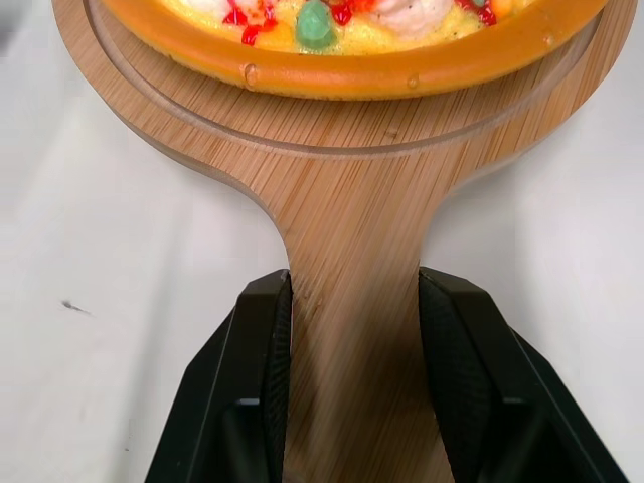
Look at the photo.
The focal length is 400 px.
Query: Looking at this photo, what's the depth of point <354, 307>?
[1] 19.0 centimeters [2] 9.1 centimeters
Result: 2
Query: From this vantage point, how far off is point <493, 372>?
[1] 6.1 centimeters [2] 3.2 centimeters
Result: 1
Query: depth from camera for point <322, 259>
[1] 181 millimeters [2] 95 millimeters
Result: 2
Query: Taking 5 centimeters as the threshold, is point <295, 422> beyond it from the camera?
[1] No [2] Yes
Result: 2
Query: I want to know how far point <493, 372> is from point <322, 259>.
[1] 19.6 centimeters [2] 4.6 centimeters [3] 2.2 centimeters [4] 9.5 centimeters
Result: 2
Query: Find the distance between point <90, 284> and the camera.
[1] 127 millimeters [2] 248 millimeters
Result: 1
